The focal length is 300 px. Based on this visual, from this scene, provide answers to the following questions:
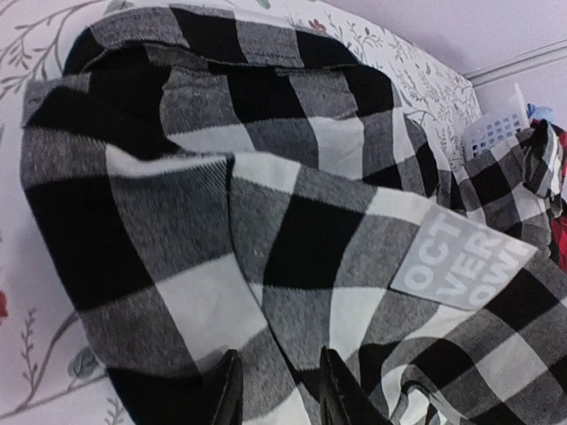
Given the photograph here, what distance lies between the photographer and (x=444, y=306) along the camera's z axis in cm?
14.9

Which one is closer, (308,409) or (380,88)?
(308,409)

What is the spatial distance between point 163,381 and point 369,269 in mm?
101

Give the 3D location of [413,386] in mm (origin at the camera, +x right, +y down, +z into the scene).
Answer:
(103, 138, 191)

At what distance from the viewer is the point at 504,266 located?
13.1 centimetres

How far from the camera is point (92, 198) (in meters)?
0.075

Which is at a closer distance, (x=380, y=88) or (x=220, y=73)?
(x=220, y=73)

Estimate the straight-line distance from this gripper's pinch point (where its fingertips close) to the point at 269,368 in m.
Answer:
0.020

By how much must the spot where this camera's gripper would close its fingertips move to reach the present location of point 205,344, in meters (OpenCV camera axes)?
(-0.026, -0.005, 0.000)

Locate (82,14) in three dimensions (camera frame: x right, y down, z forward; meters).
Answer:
(-0.093, -0.091, 0.100)

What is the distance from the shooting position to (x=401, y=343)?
0.164 m

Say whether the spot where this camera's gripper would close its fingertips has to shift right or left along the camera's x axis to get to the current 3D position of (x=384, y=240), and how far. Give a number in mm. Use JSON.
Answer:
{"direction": "right", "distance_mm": 47}

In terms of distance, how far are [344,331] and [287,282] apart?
4.7 centimetres

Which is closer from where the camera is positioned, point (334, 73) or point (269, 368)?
point (269, 368)

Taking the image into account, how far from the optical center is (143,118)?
103 mm

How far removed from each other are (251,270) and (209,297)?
20mm

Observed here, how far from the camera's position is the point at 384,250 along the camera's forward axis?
0.134 m

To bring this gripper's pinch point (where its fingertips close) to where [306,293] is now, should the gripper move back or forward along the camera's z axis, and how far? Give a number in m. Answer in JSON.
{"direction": "forward", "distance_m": 0.030}

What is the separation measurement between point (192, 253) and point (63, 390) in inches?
3.10

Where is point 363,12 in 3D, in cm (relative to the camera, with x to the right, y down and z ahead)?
(8.9, -21.0, 26.9)

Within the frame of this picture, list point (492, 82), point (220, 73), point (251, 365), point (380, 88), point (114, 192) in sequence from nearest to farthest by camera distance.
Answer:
point (114, 192) → point (251, 365) → point (220, 73) → point (380, 88) → point (492, 82)

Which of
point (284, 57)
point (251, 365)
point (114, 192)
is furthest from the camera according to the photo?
point (284, 57)

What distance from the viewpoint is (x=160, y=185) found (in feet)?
0.286

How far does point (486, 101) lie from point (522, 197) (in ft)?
1.434

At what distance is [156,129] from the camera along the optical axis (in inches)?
4.25

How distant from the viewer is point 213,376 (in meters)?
0.073

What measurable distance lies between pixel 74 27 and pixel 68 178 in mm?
86
